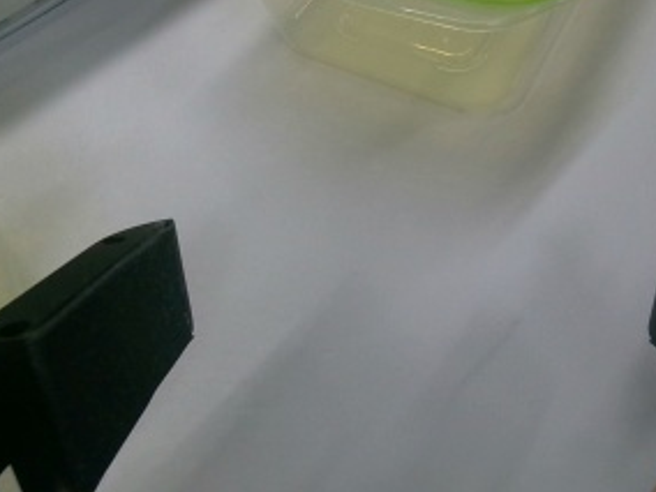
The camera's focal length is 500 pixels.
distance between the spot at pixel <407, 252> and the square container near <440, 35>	0.08 meters
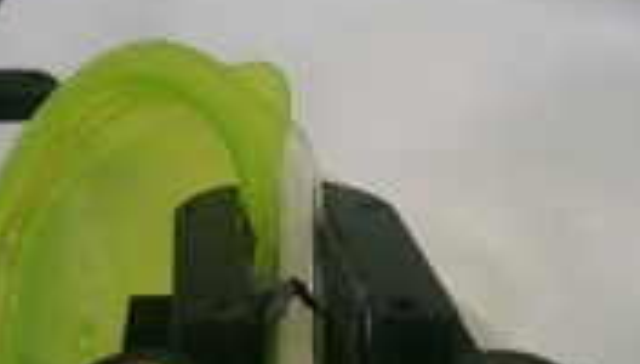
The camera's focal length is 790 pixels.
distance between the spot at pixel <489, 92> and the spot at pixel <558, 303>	0.06 meters
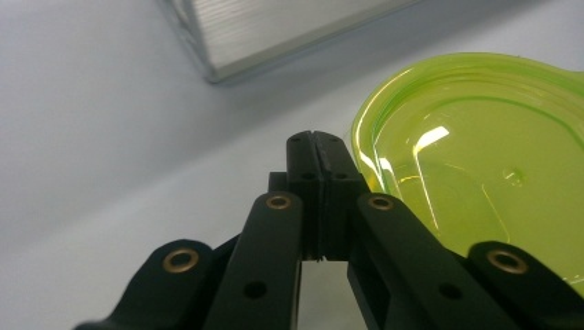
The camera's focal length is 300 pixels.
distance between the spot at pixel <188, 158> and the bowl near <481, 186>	0.15 meters
